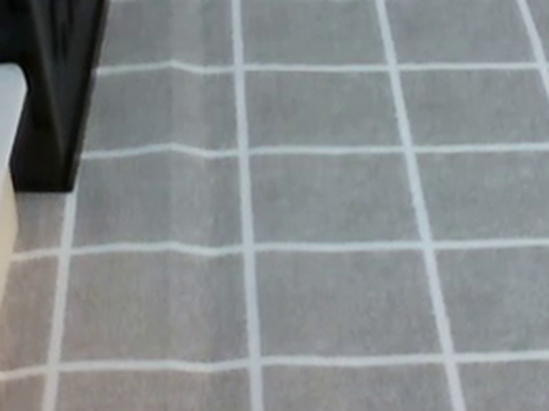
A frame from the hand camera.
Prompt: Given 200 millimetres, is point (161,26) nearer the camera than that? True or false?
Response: false

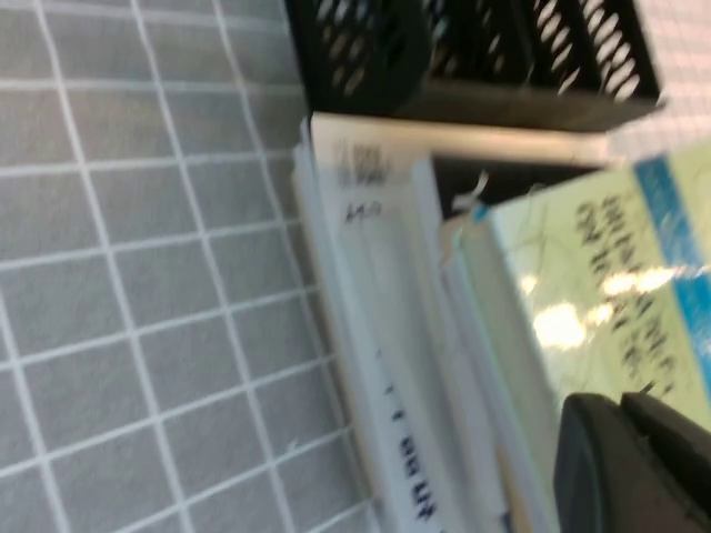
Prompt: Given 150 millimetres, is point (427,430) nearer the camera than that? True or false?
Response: false

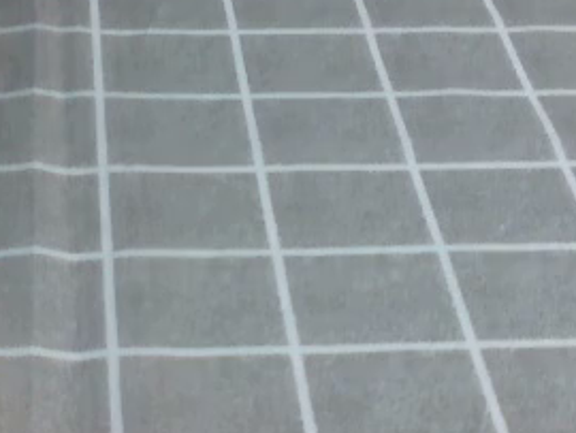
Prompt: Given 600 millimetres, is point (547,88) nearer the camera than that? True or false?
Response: true

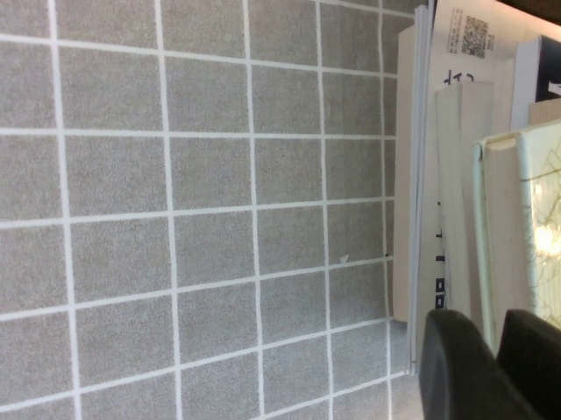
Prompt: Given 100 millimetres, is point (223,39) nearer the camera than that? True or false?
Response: false

